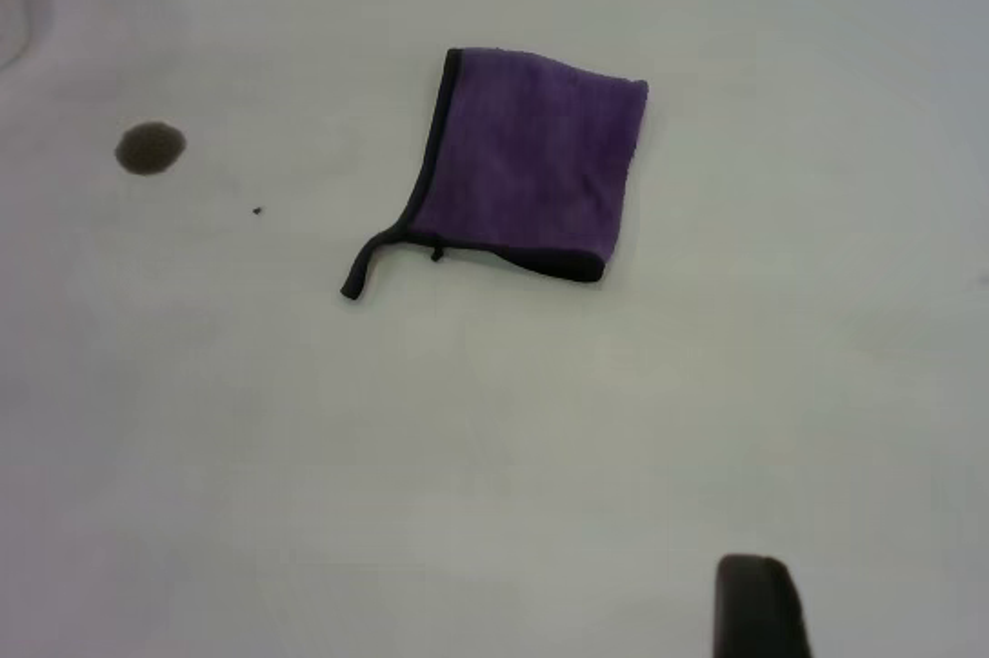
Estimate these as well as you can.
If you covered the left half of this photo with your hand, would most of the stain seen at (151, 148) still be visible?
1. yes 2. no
2
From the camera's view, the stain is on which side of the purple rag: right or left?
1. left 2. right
1
